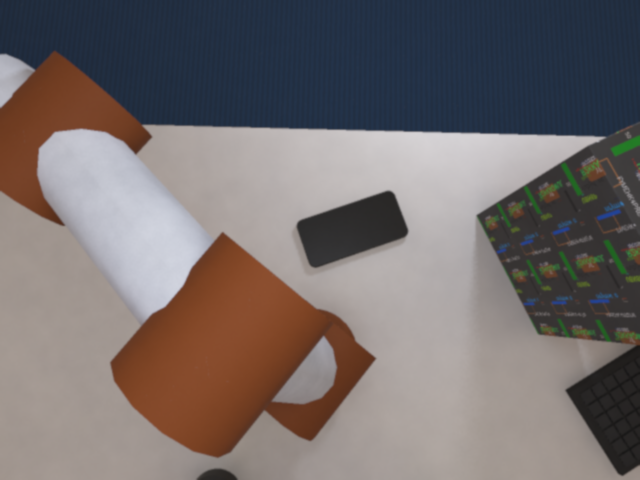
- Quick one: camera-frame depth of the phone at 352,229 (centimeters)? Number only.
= 68.8
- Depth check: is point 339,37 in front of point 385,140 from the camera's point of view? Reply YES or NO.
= NO
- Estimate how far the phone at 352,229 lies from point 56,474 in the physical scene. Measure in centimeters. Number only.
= 54.6
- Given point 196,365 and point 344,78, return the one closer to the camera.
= point 196,365
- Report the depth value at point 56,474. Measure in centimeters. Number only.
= 64.3
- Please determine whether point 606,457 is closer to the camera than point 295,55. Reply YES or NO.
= YES
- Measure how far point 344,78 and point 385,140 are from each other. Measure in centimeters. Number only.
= 85.3
